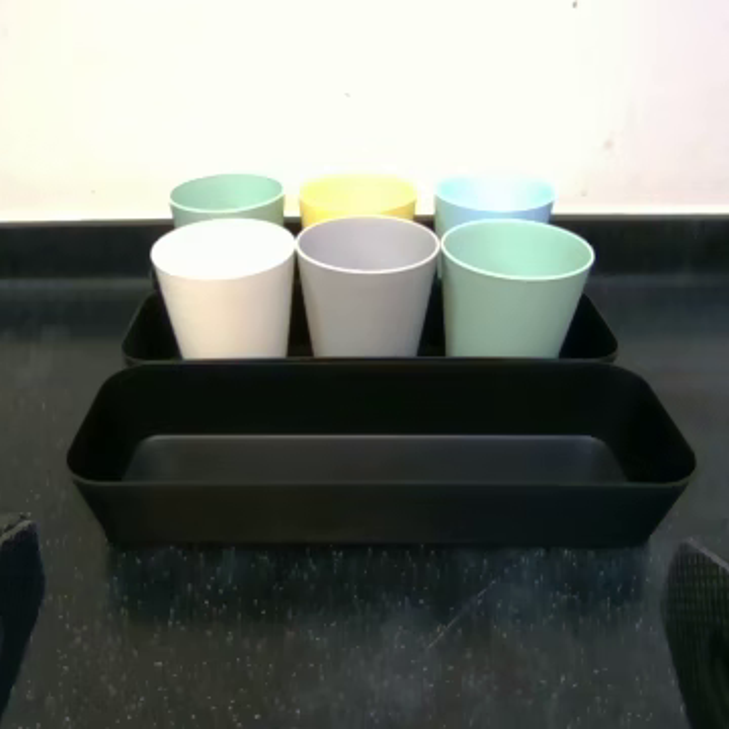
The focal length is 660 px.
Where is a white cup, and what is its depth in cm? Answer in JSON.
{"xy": [221, 260], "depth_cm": 37.7}
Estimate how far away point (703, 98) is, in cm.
43.6
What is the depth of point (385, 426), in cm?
35.0
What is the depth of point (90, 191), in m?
0.497
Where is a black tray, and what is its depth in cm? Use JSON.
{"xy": [353, 452], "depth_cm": 34.1}
